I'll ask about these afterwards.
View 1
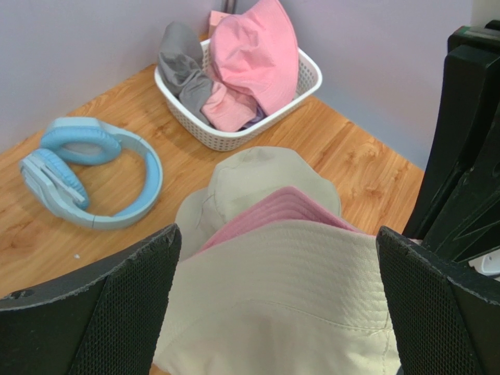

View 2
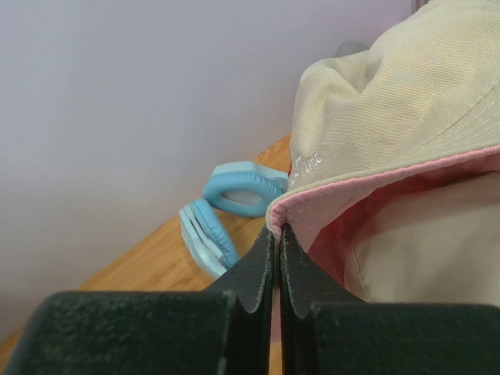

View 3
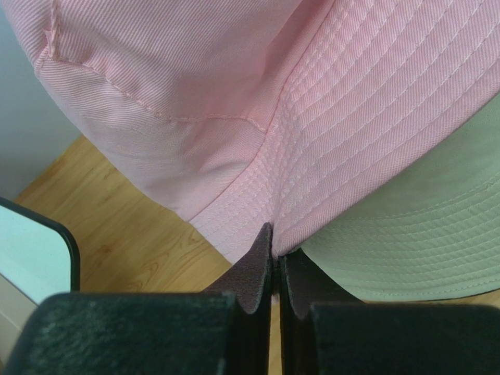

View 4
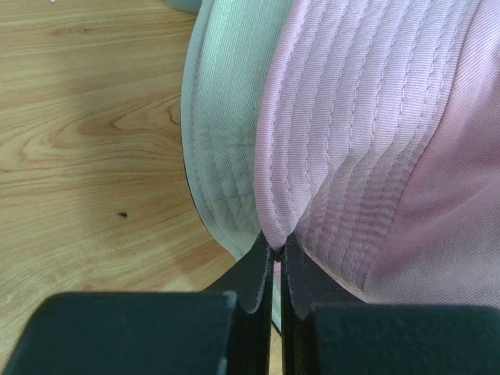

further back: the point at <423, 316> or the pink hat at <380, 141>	the pink hat at <380, 141>
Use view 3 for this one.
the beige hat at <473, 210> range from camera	169 mm
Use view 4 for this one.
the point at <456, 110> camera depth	122 mm
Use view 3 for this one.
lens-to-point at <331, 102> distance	126 mm
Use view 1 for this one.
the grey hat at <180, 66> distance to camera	691 mm
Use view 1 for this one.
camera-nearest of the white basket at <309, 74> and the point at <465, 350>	the point at <465, 350>
